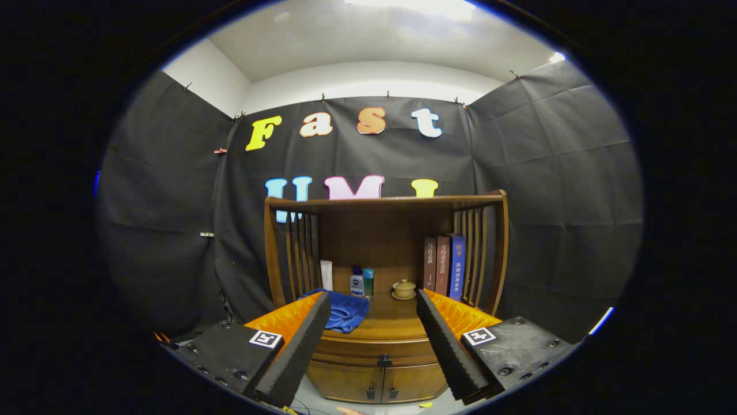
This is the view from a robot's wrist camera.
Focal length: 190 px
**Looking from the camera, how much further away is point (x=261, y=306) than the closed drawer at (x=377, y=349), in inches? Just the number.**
26.5

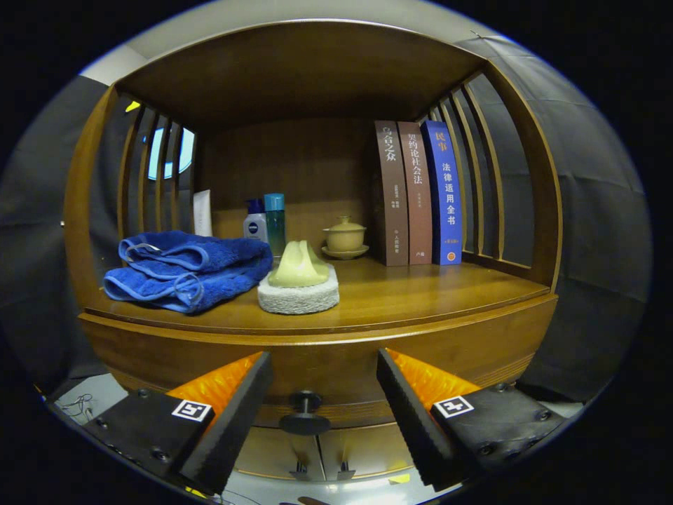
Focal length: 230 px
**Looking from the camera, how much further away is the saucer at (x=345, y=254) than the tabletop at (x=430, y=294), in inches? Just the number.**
7.6

